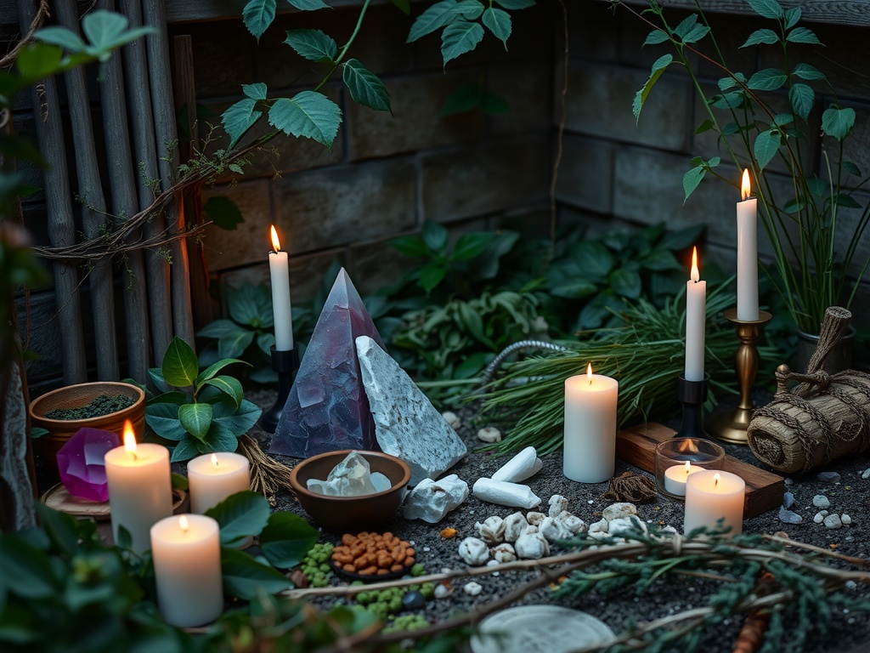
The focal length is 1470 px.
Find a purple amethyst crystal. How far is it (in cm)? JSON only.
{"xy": [330, 383], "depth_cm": 177.6}
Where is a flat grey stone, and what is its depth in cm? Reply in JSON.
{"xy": [406, 415], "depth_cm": 175.8}
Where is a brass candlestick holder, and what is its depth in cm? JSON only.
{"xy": [745, 377], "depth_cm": 183.4}
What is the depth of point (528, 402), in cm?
191.1
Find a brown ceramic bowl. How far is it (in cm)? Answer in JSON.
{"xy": [351, 505], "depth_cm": 158.6}
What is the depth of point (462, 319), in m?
2.06
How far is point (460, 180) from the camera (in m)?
2.28
